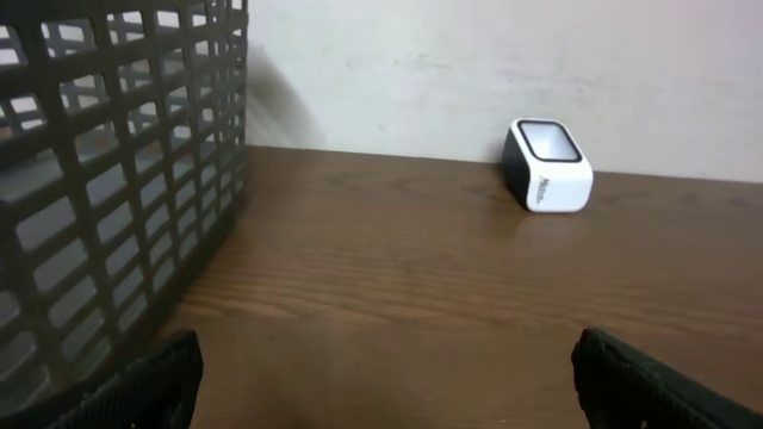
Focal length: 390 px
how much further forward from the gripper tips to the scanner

0.374 m

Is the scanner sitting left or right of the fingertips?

right

